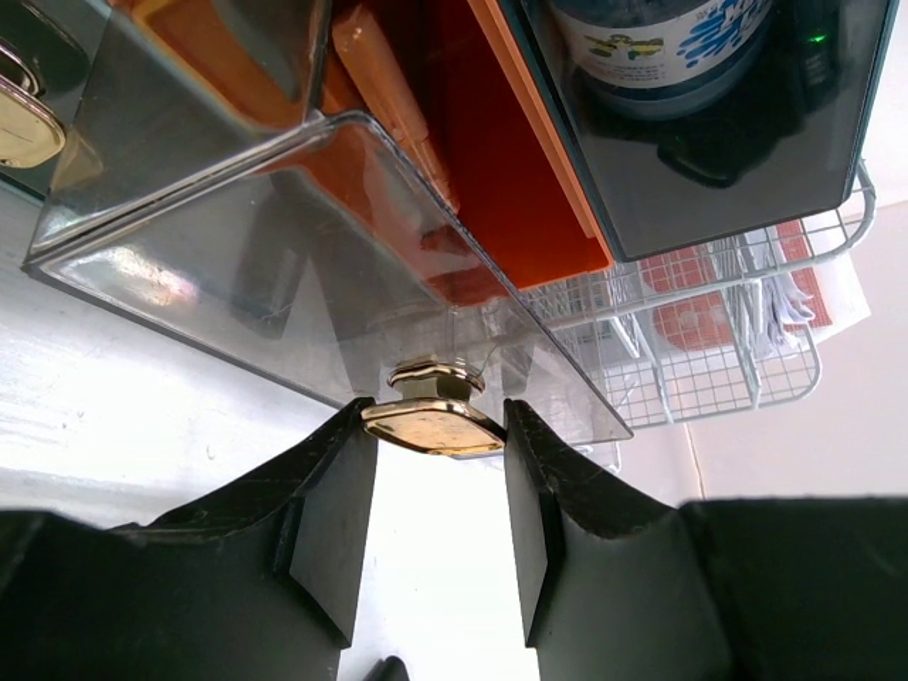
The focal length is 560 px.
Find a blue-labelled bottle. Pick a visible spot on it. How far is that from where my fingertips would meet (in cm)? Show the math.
Where the fingertips would meet: pixel (436, 409), depth ≈ 14.9 cm
Blue-labelled bottle: pixel (667, 57), depth ≈ 14.1 cm
Forward = object depth − fingertip depth = 14.1 − 14.9 = -0.8 cm
Right of the fingertips ≈ 5.9 cm
Down from the fingertips ≈ -9.1 cm
Total distance = √(forward² + right² + down²) = √((-0.8)² + 5.9² + (-9.1)²) = 10.9 cm
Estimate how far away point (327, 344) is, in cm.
12.3
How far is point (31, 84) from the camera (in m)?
0.130
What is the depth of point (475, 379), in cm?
13.6
